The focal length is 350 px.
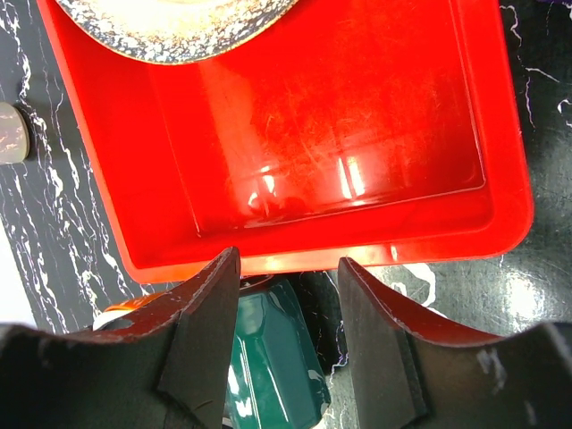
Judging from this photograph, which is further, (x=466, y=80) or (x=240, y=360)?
(x=240, y=360)

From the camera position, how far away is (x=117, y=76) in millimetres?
300

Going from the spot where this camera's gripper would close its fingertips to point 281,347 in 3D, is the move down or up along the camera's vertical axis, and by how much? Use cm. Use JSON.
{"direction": "down", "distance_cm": 7.4}

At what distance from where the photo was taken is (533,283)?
21.1 centimetres

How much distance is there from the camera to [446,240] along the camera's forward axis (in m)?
0.156

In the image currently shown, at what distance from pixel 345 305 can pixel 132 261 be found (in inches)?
8.81

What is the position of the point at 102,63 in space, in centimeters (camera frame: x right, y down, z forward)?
(-15.8, -13.0, 29.2)

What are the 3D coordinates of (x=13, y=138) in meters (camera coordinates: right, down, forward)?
(-0.375, -0.109, 0.470)

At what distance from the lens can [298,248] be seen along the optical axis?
20.4 cm

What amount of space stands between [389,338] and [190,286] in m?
0.059

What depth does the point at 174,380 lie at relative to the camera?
68 millimetres

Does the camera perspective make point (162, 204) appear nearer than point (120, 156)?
No

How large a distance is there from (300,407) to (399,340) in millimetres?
223

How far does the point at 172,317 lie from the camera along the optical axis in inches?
3.15

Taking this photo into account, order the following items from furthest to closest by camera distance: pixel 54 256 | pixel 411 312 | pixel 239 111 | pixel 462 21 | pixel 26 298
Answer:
pixel 26 298 > pixel 54 256 > pixel 239 111 > pixel 462 21 > pixel 411 312

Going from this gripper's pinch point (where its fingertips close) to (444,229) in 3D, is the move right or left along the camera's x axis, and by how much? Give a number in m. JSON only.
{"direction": "right", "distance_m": 0.073}

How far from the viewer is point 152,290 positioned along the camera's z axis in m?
0.422

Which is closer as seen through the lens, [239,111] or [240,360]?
[240,360]

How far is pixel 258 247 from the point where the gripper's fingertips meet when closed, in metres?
0.089

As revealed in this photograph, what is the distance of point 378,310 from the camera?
86mm

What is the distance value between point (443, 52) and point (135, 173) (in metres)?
0.252

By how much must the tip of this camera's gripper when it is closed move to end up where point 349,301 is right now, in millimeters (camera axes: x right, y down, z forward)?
(22, 9, -30)

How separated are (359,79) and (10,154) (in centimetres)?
49.6

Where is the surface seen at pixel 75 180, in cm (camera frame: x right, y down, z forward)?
(-28.1, -4.9, 45.5)

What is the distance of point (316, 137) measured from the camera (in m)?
0.257

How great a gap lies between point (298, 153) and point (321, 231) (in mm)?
74

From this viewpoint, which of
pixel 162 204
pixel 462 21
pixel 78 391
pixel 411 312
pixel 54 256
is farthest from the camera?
pixel 54 256
